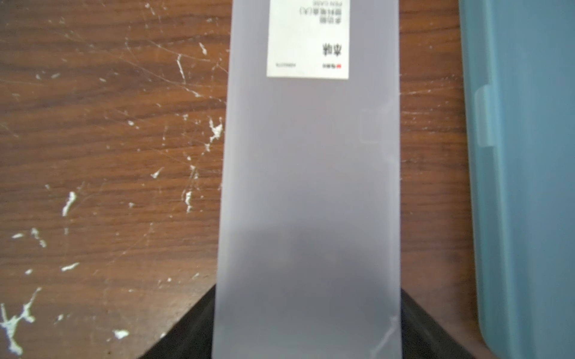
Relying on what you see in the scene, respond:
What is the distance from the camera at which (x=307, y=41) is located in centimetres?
8.0

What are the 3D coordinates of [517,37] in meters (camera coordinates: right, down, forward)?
(0.100, -0.061, 0.091)

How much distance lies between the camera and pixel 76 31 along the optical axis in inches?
4.81

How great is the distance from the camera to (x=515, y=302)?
0.08 meters

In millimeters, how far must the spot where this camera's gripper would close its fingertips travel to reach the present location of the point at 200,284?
50

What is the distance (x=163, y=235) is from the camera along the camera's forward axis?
106 mm

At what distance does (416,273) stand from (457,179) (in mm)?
48

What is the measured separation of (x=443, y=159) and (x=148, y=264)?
16.0cm

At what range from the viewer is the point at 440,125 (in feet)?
0.34

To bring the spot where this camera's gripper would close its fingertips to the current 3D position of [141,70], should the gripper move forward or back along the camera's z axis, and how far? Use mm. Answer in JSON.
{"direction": "forward", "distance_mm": 22}

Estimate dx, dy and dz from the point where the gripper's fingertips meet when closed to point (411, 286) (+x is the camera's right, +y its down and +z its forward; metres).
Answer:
(0.054, -0.003, 0.001)

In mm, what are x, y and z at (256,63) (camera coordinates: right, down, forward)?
(-16, -43, 80)

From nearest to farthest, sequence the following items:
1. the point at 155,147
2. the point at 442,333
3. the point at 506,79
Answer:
the point at 442,333 < the point at 506,79 < the point at 155,147

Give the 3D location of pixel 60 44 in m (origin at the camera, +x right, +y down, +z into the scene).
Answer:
(-0.142, -0.076, 0.122)

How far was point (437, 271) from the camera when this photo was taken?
0.10 metres

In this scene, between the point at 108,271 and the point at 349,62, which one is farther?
the point at 108,271

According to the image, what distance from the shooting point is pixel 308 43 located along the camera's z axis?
0.262 ft

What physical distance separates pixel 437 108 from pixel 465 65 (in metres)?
0.02

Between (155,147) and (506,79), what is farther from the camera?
(155,147)

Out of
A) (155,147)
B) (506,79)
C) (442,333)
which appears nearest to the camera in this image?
(442,333)

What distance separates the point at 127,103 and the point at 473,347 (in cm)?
21.3

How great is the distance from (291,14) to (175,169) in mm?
90

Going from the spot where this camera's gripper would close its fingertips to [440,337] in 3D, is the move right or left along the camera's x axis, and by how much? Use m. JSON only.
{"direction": "right", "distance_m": 0.043}

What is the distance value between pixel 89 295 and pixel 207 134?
3.93 inches

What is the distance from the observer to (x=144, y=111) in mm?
114

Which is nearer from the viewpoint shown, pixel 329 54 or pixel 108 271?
pixel 329 54

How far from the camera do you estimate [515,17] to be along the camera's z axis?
9.2cm
